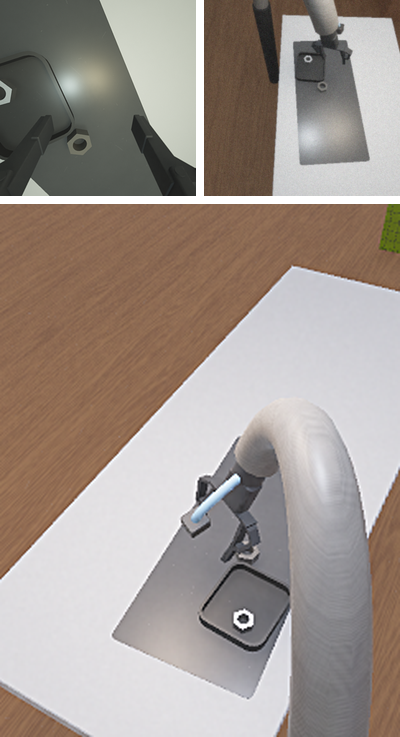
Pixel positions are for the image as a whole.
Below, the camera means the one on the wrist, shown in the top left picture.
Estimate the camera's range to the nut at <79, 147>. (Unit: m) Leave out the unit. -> 0.21
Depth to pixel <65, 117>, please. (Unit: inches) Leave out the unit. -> 8
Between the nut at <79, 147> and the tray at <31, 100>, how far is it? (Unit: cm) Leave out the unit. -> 12
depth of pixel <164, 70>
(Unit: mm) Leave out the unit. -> 236
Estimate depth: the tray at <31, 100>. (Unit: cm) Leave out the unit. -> 18
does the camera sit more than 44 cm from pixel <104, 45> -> No.
